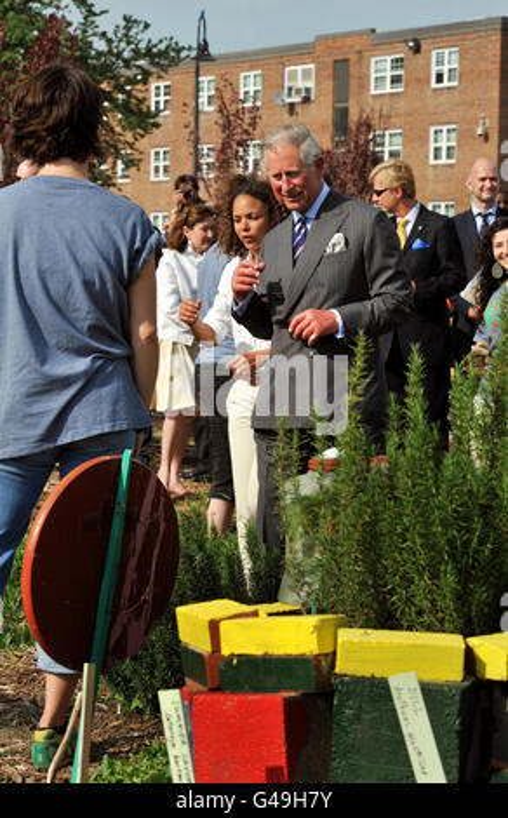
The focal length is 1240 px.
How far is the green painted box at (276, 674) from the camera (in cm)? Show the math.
Endpoints: (219, 674), (333, 674)
True size ≈ 27.4 cm
Apparent size = 333 − 219 = 114 px
Distance from the camera = focal length × true size / apparent size = 1240 × 27.4 / 114 = 298.0 cm
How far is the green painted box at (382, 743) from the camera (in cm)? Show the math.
Endpoints: (332, 730), (475, 730)
True size ≈ 33.4 cm
Apparent size = 475 − 332 = 143 px
Distance from the camera = focal length × true size / apparent size = 1240 × 33.4 / 143 = 289.6 cm
